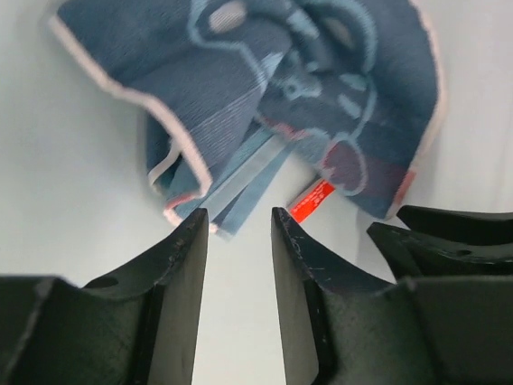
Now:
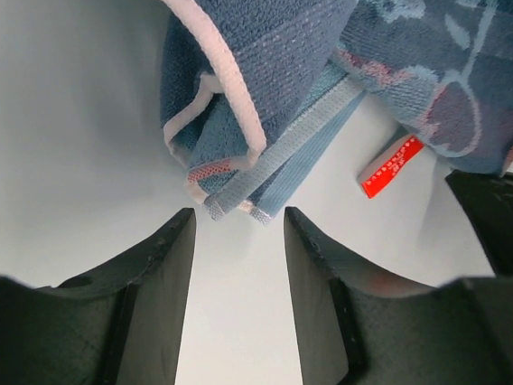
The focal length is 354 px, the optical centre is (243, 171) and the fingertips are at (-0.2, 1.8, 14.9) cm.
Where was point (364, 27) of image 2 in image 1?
[273, 102]
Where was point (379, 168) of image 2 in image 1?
[303, 199]
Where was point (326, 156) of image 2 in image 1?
[270, 190]
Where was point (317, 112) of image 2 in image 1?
[259, 157]
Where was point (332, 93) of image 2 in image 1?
[268, 144]
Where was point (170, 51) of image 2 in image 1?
[150, 127]
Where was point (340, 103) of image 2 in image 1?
[274, 151]
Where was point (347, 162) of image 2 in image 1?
[282, 194]
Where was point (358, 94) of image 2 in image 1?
[286, 145]
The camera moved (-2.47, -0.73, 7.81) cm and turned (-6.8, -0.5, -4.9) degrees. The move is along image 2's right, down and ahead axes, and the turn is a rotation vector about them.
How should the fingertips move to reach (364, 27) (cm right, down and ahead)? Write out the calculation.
Same point in image 1: (273, 102)
Lens distortion: small
With the camera's turn undone = (273, 102) rotated by (6.8, 0.5, 4.9) degrees = (285, 60)
Shift in x = 285 - 364 = -79 px
Pixels from centre = 285 - 243 = 42 px
Depth = (focal length × move right - pixels from centre × move ahead) / shift = (354 × (-2.47) - 42 × 7.81) / (-79) = (-874.38 - 328.02) / (-79) = -1202.4 / (-79) = 15.2 cm
Right of the camera = (x - centre x) × depth / focal length = (364 - 243) × 15.2 / 354 = 5.2 cm
Down from the camera = (y - centre y) × depth / focal length = (27 - 171) × 15.2 / 354 = -6.2 cm
Offset = (right, down, depth) - fingertips = (5.2, -6.2, 15.2) - (-0.2, 1.8, 14.9) = (5.4, -8.0, 0.3) cm
Would the fingertips close on that exact spot? no
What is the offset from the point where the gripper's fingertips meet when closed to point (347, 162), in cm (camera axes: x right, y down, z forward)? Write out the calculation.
Same point in image 1: (282, 194)
Lens distortion: small
With the camera's turn undone = (282, 194) rotated by (6.8, 0.5, 4.9) degrees = (285, 155)
Shift in x = 285 - 347 = -62 px
Pixels from centre = 285 - 243 = 42 px
Depth = (focal length × move right - pixels from centre × move ahead) / shift = (354 × (-2.47) - 42 × 7.81) / (-62) = (-874.38 - 328.02) / (-62) = -1202.4 / (-62) = 19.4 cm
Right of the camera = (x - centre x) × depth / focal length = (347 - 243) × 19.4 / 354 = 5.7 cm
Down from the camera = (y - centre y) × depth / focal length = (162 - 171) × 19.4 / 354 = -0.5 cm
Offset = (right, down, depth) - fingertips = (5.7, -0.5, 19.4) - (-0.2, 1.8, 14.9) = (5.9, -2.3, 4.5) cm
Would the fingertips close on that exact spot? no
